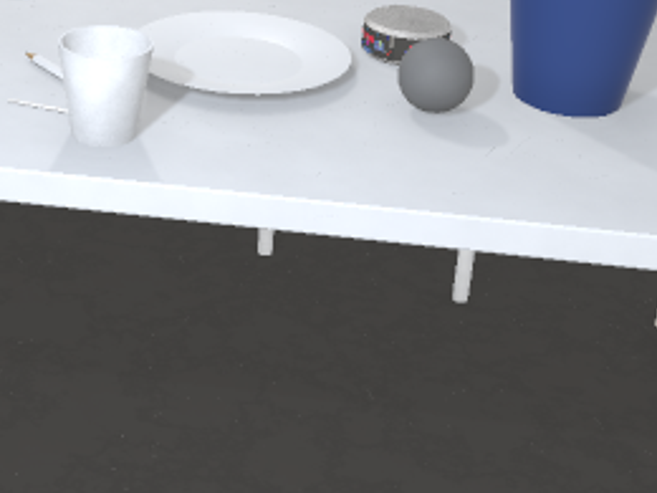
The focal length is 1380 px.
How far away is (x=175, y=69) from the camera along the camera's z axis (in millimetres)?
1258

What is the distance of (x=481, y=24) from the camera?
145.9 cm

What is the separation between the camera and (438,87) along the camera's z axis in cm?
120.2

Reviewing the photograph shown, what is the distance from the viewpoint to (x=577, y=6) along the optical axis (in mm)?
1194

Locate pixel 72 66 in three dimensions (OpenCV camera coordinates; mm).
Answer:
(-204, -143, 1085)

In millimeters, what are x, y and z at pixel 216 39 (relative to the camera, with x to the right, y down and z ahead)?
(-110, -204, 1347)

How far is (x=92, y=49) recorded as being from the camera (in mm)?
1141

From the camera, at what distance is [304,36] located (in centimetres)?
135.3

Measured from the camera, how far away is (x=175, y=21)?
1.356 metres

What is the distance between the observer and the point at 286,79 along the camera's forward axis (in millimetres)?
1268

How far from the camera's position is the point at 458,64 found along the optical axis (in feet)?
3.951

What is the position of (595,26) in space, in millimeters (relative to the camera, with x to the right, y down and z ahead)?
(227, -189, 1203)
